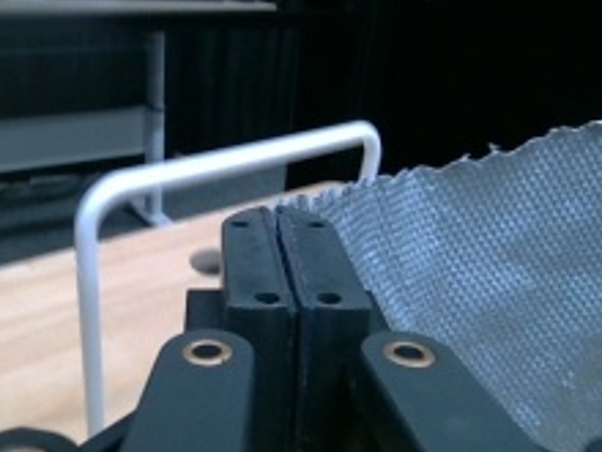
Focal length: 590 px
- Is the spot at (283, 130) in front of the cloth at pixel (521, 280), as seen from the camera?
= No.
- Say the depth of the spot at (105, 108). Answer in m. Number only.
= 2.028
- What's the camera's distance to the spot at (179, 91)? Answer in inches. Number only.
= 88.6
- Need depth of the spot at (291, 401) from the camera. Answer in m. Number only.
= 0.084
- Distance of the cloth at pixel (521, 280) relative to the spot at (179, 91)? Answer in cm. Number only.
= 218.3
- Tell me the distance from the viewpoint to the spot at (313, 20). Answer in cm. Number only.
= 139.1
